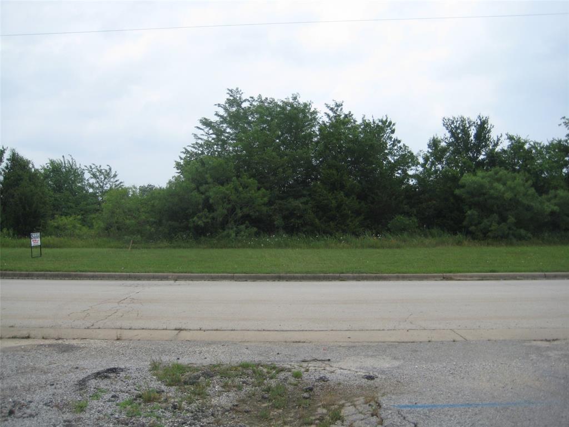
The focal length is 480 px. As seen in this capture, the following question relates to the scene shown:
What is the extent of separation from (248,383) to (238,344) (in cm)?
189

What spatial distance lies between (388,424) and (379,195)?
36856mm

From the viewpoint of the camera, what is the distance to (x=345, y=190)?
3922 cm

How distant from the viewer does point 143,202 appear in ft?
109

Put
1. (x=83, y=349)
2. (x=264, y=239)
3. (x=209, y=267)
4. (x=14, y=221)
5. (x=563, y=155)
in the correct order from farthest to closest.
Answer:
(x=14, y=221)
(x=563, y=155)
(x=264, y=239)
(x=209, y=267)
(x=83, y=349)

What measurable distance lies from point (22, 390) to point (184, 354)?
2.01 metres

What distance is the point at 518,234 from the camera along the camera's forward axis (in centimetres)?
3216

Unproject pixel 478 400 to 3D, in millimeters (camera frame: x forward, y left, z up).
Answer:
(4898, -1974, -1901)

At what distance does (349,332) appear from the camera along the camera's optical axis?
26.1ft

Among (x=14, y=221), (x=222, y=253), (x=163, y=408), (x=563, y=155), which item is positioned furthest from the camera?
(x=14, y=221)

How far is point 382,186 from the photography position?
40750 millimetres

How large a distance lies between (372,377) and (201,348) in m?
2.57

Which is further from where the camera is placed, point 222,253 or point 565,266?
point 222,253

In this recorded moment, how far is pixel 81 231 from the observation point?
37469mm

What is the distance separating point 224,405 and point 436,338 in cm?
404

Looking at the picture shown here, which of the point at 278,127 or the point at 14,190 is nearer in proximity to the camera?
the point at 278,127

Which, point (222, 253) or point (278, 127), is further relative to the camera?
point (278, 127)

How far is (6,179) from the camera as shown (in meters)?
53.8

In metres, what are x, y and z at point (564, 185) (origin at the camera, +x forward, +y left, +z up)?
(37.97, -22.05, 2.21)

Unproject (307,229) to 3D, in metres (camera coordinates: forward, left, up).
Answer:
(37.50, -1.75, -1.28)

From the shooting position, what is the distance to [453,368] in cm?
593

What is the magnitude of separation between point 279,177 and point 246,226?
22.9 ft

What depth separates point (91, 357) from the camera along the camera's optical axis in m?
6.38
